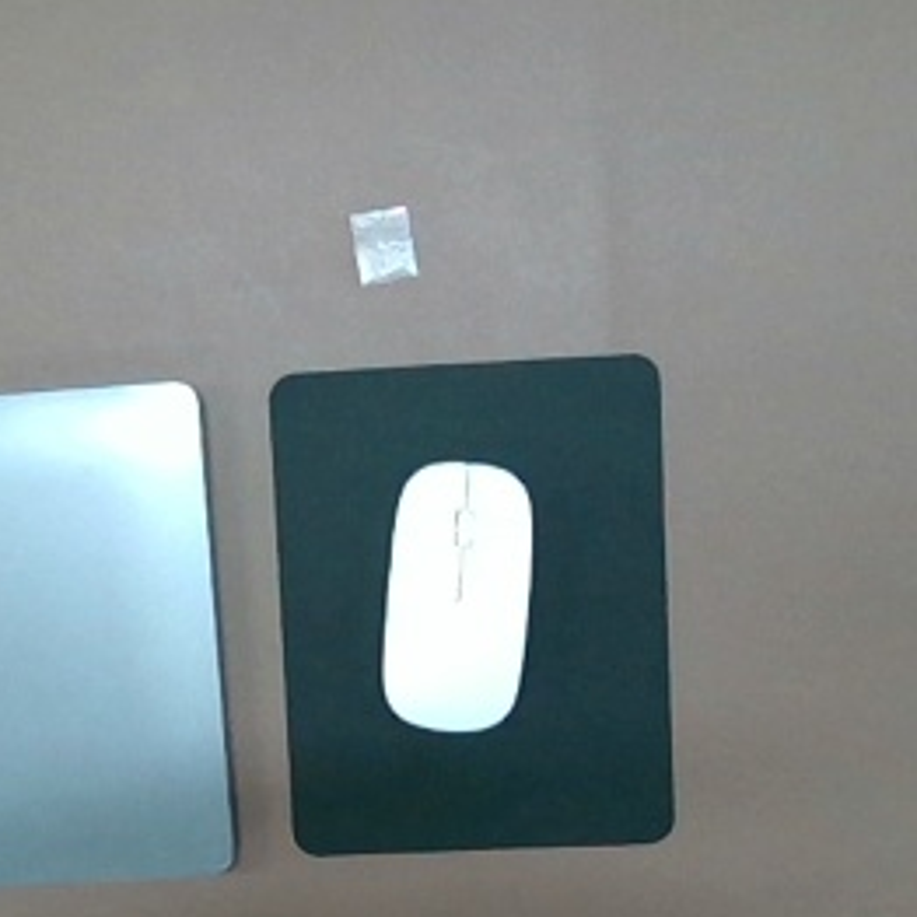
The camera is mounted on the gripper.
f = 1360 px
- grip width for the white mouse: 6 centimeters
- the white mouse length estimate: 11 centimeters
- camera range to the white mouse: 56 centimeters
